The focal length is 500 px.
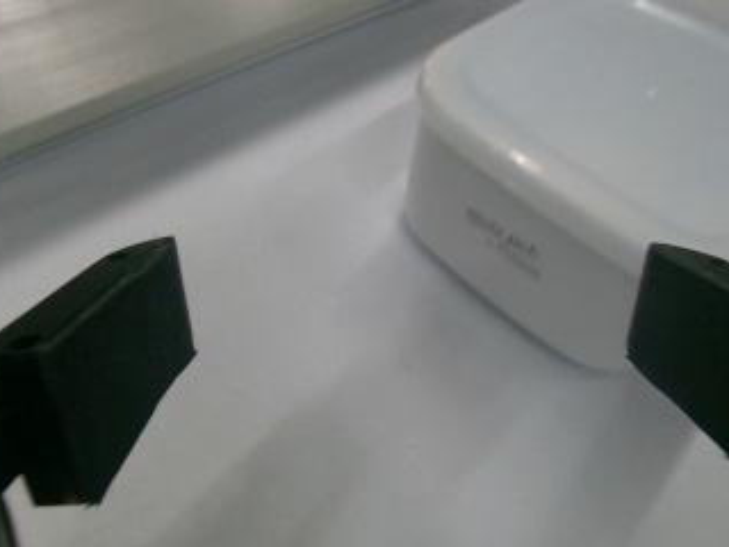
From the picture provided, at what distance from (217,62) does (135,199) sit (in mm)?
79

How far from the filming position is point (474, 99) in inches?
5.40

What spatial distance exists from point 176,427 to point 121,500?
2.2 cm

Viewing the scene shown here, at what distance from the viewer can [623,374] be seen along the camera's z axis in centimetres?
16.2

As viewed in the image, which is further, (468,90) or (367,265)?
(367,265)

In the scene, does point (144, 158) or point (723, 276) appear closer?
point (723, 276)

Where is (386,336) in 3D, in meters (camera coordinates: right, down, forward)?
(0.007, 0.021, 0.163)

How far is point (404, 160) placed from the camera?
0.213 metres

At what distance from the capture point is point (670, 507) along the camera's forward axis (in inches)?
5.49

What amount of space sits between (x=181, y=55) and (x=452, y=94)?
13.6 centimetres

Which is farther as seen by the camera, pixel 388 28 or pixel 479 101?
pixel 388 28

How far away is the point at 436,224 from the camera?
0.168m

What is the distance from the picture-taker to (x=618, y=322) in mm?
140

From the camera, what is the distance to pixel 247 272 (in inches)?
6.80

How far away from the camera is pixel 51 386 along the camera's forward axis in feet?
0.204

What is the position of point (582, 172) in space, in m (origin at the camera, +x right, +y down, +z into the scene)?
(0.056, -0.026, 0.127)

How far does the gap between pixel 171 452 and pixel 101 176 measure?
0.373 ft
